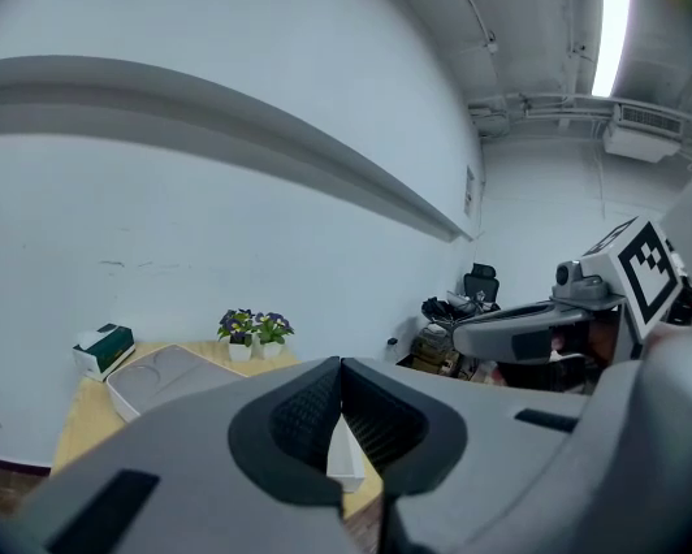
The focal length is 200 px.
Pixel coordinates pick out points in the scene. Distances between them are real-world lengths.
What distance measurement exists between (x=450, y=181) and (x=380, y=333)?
1.368 meters

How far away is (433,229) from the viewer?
5.611ft

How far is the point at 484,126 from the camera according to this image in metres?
1.997

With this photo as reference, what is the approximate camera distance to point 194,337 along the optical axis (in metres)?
0.536

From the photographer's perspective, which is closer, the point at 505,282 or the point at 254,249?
the point at 254,249

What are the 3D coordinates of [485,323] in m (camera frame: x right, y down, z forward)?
(0.107, 0.037, 0.133)

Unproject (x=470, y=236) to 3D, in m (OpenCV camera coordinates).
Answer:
(1.627, -0.514, 2.308)

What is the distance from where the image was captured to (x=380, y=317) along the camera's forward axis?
1339 millimetres

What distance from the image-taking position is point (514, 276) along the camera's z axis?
2250mm

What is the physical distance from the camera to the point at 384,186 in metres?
1.012

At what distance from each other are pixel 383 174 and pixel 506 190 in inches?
105.00

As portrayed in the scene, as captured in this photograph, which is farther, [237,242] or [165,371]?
[237,242]

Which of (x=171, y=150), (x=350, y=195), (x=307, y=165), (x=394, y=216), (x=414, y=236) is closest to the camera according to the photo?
(x=171, y=150)

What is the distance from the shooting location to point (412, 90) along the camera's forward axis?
86.1 cm

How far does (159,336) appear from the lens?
452 mm

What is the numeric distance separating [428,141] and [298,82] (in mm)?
994

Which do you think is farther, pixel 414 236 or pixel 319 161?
pixel 414 236

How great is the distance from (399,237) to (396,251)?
0.104 metres

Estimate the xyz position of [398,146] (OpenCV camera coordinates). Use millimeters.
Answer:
(269, -642, 838)

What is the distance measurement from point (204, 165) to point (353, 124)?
0.536 meters

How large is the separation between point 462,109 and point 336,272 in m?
2.355

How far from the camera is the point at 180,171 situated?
39.8 centimetres

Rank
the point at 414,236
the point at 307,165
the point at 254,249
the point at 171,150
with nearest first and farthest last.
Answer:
the point at 171,150 → the point at 254,249 → the point at 307,165 → the point at 414,236
